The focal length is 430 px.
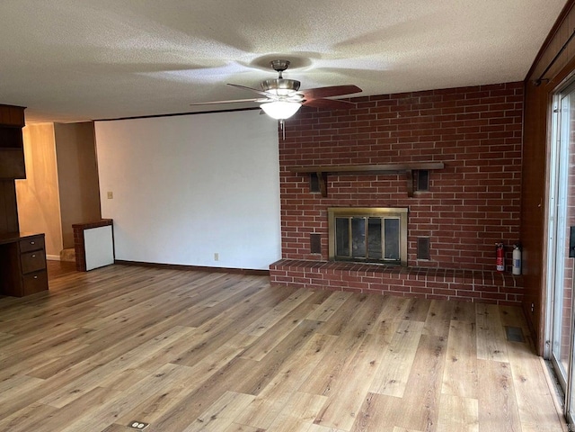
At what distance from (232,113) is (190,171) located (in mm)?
1031

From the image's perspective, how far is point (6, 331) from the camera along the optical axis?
12.8 ft

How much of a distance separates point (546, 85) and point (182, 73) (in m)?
2.70

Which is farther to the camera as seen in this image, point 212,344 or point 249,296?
point 249,296

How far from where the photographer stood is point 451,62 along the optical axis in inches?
135

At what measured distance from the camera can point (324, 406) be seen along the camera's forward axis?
8.42ft

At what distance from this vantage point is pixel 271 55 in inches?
121

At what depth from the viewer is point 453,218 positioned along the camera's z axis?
4734mm

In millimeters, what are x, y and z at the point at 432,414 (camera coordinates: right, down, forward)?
(819, 1118, 2438)

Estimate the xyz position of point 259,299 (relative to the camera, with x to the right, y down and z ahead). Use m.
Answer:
(-0.31, 0.91, 4.71)

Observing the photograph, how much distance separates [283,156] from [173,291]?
2.12 m

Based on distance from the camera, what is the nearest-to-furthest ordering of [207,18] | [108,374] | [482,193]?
1. [207,18]
2. [108,374]
3. [482,193]

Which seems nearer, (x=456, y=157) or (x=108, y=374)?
(x=108, y=374)

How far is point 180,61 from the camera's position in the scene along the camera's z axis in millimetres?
3170

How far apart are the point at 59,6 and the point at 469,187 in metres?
4.04

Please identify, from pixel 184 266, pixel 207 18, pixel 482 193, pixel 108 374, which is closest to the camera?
pixel 207 18

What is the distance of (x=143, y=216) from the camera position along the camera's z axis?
6.47 meters

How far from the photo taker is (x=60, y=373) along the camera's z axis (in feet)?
10.1

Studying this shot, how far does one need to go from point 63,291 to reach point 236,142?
2818 mm

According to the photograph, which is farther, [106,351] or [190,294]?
[190,294]

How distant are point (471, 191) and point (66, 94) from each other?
4299mm

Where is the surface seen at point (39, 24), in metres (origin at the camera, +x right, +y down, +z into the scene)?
(-1.33, -1.02, 2.31)

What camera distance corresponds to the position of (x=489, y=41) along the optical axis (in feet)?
9.41
